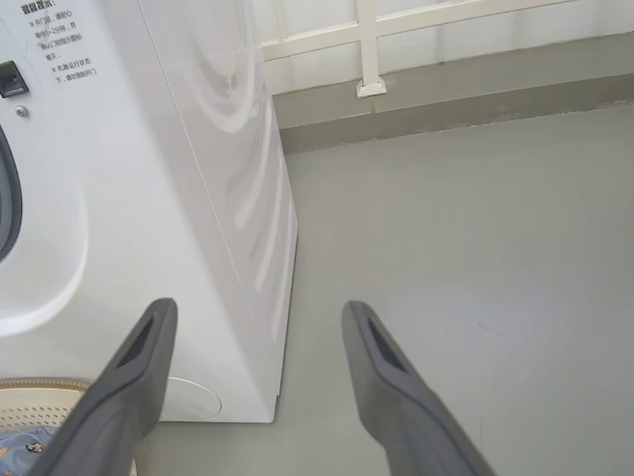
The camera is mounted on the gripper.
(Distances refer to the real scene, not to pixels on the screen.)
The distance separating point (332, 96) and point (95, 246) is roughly 88 cm.
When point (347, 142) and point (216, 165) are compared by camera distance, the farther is point (347, 142).
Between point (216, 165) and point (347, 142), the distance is 71 cm.
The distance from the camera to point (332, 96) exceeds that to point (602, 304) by 50 cm.
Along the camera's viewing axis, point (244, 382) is 43 cm out.
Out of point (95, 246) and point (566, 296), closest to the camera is point (95, 246).
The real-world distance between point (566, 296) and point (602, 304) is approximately 4 cm.
